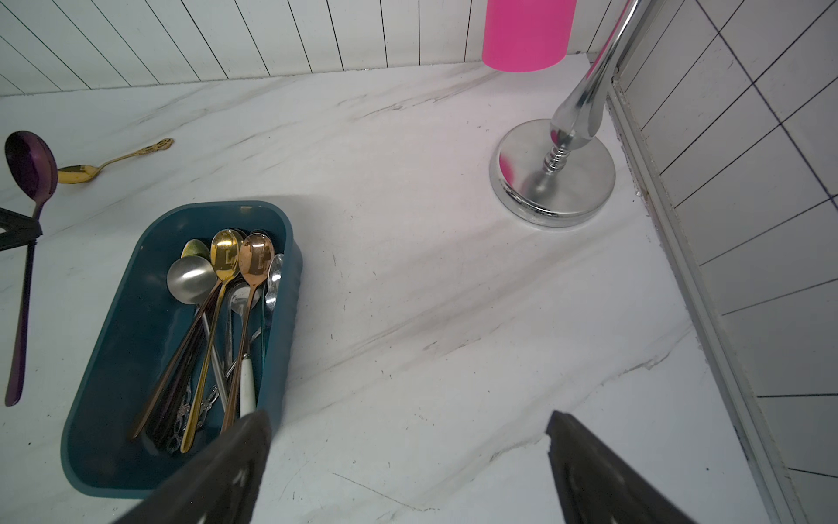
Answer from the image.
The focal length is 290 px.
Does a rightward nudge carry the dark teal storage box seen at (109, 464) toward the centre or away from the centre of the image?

toward the centre

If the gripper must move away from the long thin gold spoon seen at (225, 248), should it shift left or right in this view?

right

